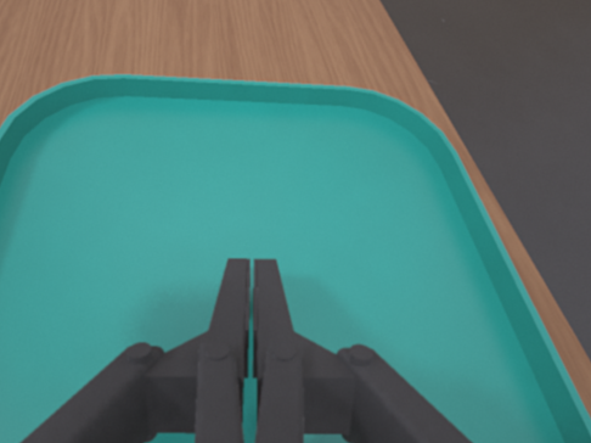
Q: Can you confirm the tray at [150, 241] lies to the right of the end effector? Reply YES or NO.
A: NO
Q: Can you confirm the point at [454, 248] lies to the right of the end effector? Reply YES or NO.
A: YES
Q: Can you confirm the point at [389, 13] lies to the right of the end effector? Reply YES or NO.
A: YES
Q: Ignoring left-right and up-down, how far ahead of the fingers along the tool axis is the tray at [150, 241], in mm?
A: approximately 16 millimetres
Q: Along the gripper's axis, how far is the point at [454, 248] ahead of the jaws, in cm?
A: approximately 2.8 centimetres
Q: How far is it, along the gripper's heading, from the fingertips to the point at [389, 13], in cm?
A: approximately 17.4 centimetres
